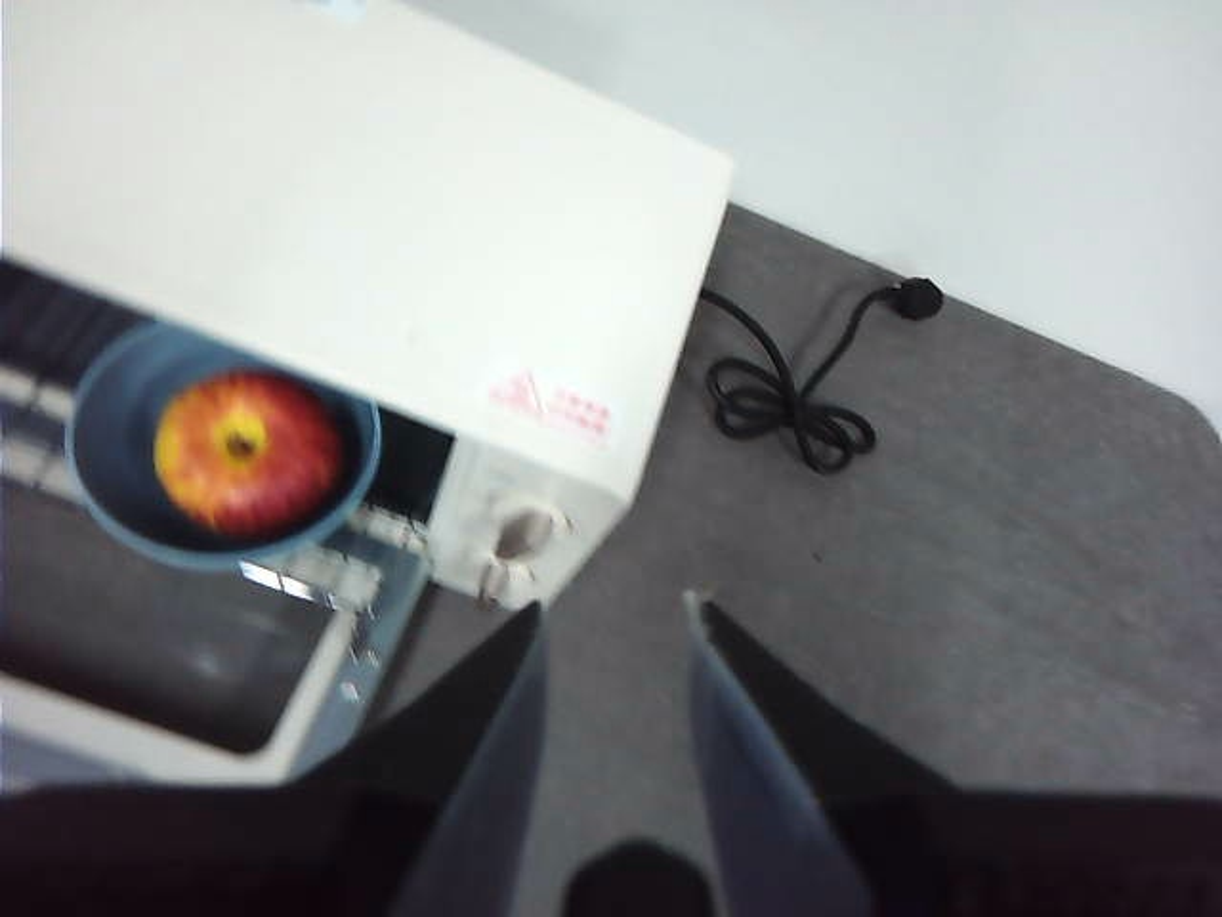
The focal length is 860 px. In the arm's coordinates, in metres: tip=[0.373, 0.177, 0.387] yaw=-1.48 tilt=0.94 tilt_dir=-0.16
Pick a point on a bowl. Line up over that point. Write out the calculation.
Bowl: at (115, 501)
Where the gripper would land: (377, 853)
Gap right in the picture ≈ -0.133 m
Gap up in the picture ≈ 0.113 m
Picture right, in the arm's axes = (cos(yaw), sin(yaw)) = (cos(-1.48), sin(-1.48)) = (0.091, -0.996)
Picture up, in the arm's axes = (-sin(yaw), cos(yaw)) = (0.996, 0.091)
Move = gap right · picture right + gap up · picture up = -0.133 · (0.091, -0.996) + 0.113 · (0.996, 0.091) = (0.100, 0.143) m
New position = tip + move = (0.373, 0.177) + (0.100, 0.143) = (0.473, 0.320) m
Distance to move = √(0.100² + 0.143²) = 0.174 m
Already lined up (within 0.02 m)? 0.174 ≥ 0.02, so no
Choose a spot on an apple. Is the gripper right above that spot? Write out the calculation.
Apple: at (245, 453)
Where the gripper would land: (377, 853)
Gap right in the picture ≈ -0.088 m
Gap up in the picture ≈ 0.133 m
Picture right, in the arm's axes = (cos(yaw), sin(yaw)) = (cos(-1.48), sin(-1.48)) = (0.091, -0.996)
Picture up, in the arm's axes = (-sin(yaw), cos(yaw)) = (0.996, 0.091)
Move = gap right · picture right + gap up · picture up = -0.088 · (0.091, -0.996) + 0.133 · (0.996, 0.091) = (0.124, 0.100) m
New position = tip + move = (0.373, 0.177) + (0.124, 0.100) = (0.497, 0.277) m
Distance to move = √(0.124² + 0.100²) = 0.159 m
Lined up (within 0.02 m)? 0.159 ≥ 0.02, so no
